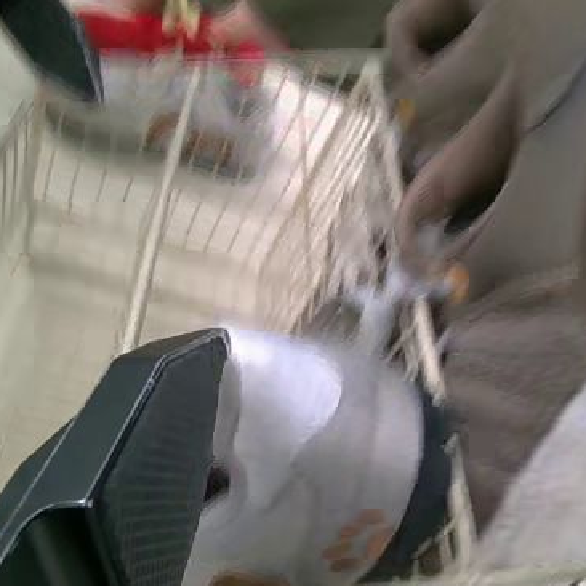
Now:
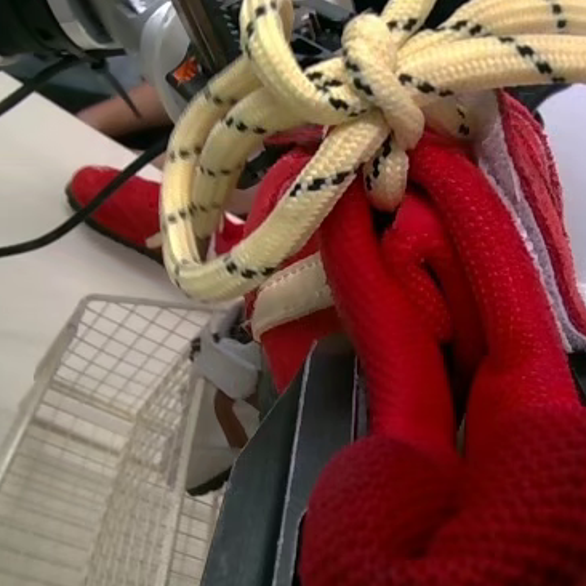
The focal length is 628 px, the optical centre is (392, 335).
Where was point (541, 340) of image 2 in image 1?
moved
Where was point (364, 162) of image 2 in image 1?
moved
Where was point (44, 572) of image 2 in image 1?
[51, 396]
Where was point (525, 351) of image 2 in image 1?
moved
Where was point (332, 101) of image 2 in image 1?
moved
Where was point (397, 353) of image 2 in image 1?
moved
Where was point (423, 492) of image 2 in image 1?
moved
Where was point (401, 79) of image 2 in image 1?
moved
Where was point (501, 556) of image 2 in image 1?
moved
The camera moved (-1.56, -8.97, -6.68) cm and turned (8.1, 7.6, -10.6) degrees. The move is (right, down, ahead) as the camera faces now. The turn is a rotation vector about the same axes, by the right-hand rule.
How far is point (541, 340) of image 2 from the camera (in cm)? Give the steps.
In image 1: it moved, so can't triangulate
Estimated depth ≈ 6.8 cm
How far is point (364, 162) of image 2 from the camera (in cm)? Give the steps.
In image 1: it moved, so can't triangulate
Estimated depth ≈ 7.5 cm
